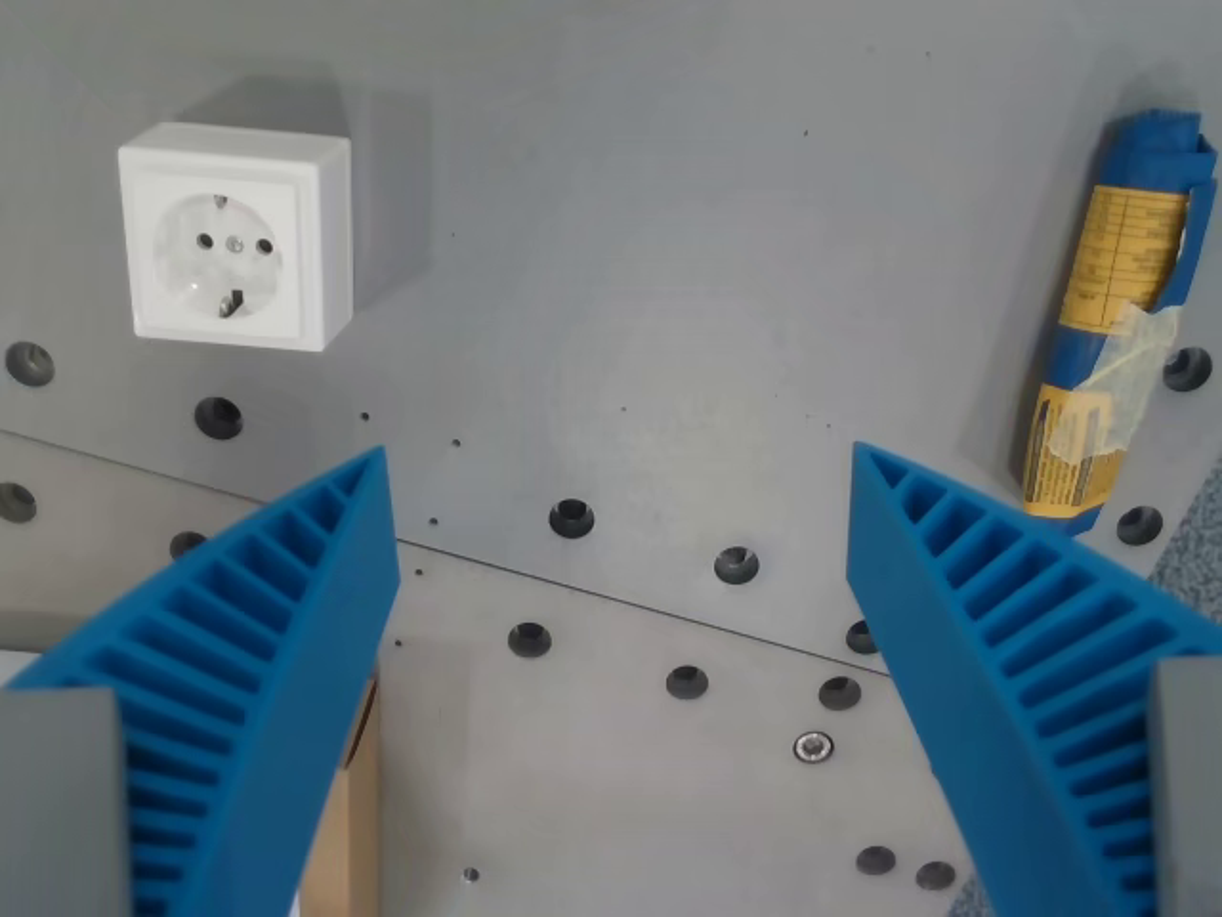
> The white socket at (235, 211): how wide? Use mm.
Approximately 70 mm.
